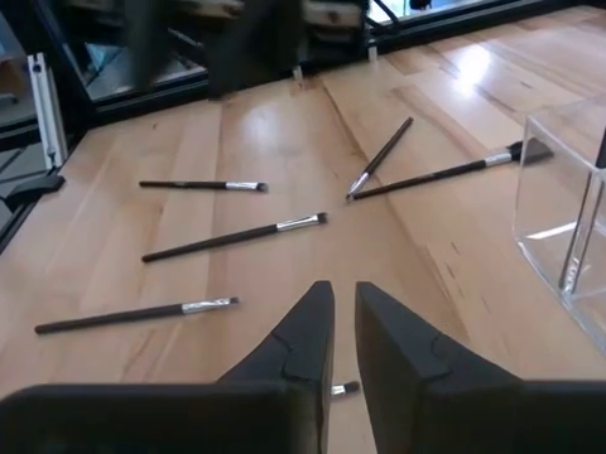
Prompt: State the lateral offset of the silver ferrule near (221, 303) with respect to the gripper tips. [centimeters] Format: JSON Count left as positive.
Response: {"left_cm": 6.3}

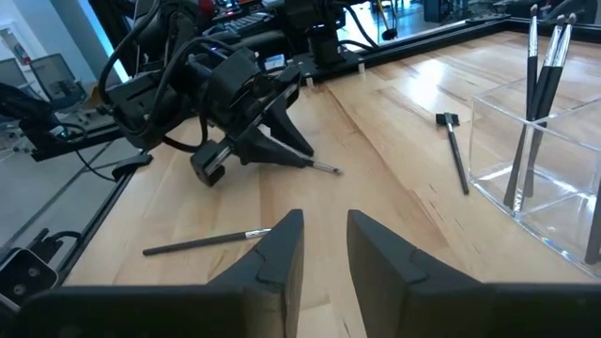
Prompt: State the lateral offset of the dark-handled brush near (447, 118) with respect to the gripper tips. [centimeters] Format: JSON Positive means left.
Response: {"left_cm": -16.6}

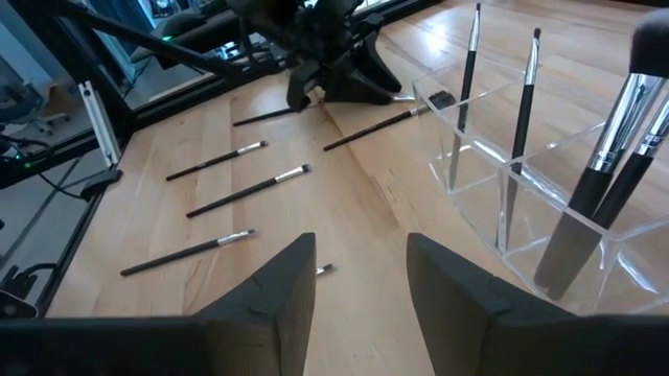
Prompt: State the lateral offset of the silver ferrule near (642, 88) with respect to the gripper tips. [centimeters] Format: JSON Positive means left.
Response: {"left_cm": -13.2}

